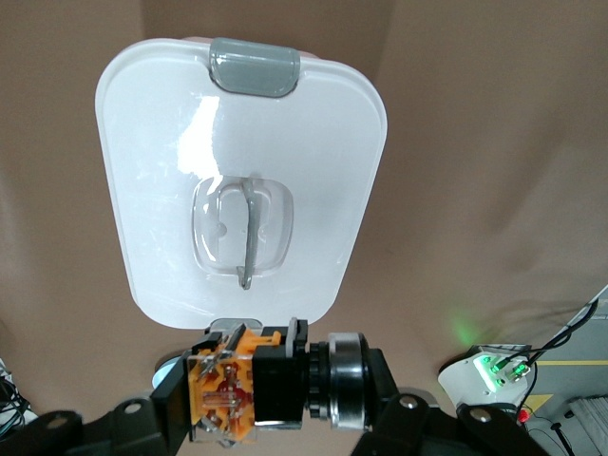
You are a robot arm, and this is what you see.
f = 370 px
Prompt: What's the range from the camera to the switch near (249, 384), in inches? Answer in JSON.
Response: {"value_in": 5.1}

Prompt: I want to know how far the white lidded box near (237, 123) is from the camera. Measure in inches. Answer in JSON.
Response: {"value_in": 11.6}

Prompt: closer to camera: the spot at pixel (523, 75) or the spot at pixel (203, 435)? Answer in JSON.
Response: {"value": "spot at pixel (203, 435)"}

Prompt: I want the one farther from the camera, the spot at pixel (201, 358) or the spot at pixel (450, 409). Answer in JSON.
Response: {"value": "spot at pixel (450, 409)"}

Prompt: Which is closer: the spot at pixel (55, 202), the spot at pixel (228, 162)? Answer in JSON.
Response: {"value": "spot at pixel (228, 162)"}

